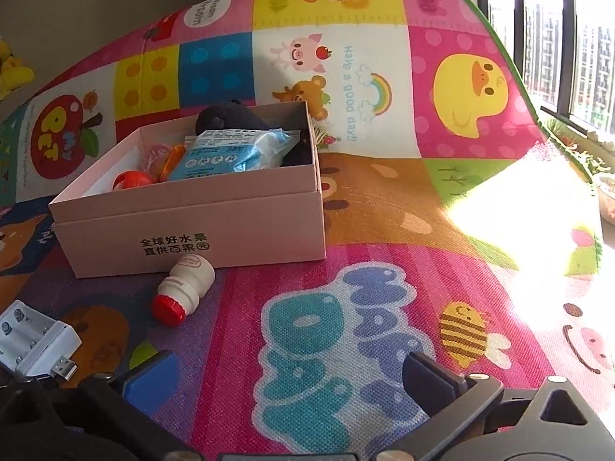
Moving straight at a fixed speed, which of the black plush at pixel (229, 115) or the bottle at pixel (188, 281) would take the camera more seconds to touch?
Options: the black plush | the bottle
the black plush
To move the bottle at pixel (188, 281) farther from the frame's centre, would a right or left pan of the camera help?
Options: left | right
right
